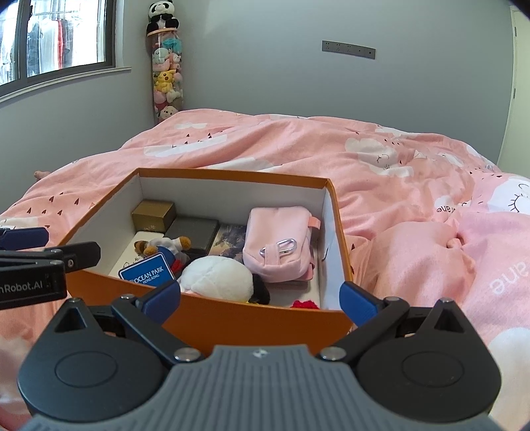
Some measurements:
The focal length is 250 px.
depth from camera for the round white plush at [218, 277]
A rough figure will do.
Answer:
25 cm
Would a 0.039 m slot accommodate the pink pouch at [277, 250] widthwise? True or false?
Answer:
false
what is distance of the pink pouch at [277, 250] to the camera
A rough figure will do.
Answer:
28 cm
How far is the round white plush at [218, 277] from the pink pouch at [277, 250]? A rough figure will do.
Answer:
7 cm
